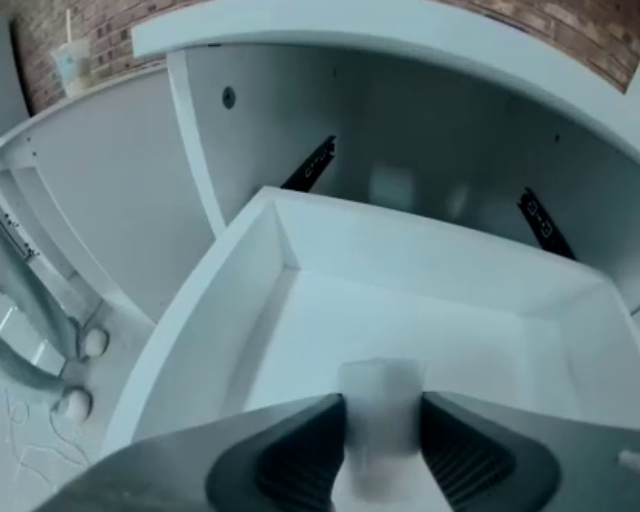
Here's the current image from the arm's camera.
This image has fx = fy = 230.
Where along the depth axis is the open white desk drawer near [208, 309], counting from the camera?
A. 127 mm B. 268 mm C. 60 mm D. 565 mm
A
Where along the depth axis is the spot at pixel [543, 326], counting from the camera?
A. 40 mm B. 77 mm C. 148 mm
C
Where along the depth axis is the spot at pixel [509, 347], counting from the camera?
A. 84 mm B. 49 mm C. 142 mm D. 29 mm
C
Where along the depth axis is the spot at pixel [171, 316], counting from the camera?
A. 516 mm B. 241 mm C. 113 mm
C
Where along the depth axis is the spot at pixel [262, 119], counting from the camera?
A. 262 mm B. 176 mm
B
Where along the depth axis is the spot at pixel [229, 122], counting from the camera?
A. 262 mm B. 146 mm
B
